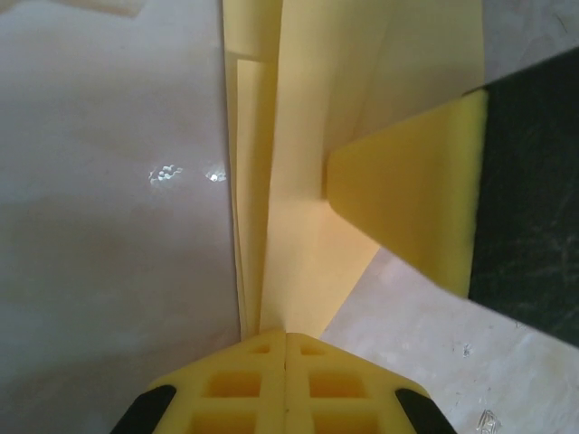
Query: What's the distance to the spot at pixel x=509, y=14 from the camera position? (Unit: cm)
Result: 13.1
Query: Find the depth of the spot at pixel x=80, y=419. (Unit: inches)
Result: 2.9
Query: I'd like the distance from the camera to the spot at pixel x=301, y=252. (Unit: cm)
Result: 9.5
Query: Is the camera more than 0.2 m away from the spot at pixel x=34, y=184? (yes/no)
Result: no
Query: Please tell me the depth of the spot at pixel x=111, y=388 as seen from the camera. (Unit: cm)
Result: 7.6
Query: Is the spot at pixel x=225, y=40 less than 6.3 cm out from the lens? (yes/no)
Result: no
